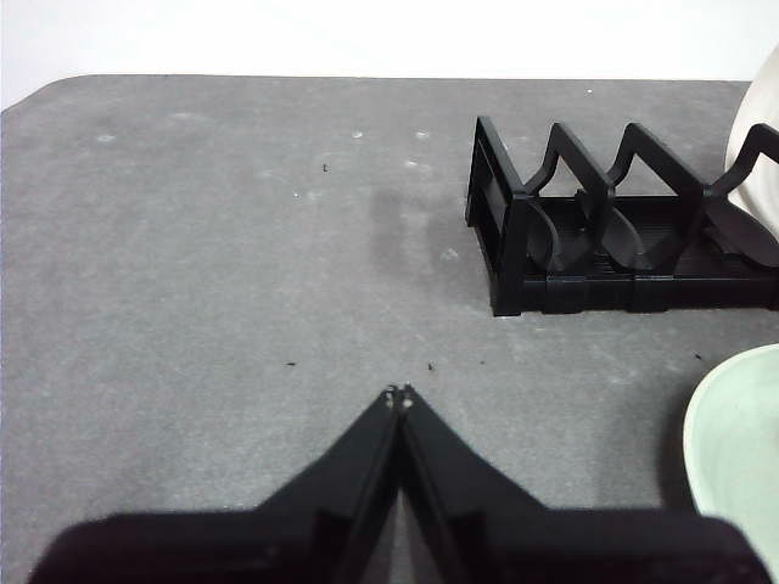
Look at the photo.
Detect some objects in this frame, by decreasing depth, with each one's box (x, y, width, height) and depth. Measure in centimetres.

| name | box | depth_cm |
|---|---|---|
| black dish rack | [466, 117, 313, 199] | 32.0 |
| white plate | [683, 344, 96, 240] | 24.7 |

